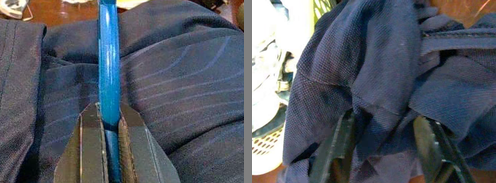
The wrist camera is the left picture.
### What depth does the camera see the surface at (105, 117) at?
9.2 centimetres

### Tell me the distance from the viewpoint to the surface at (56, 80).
16.8 centimetres

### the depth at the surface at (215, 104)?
17.4 centimetres

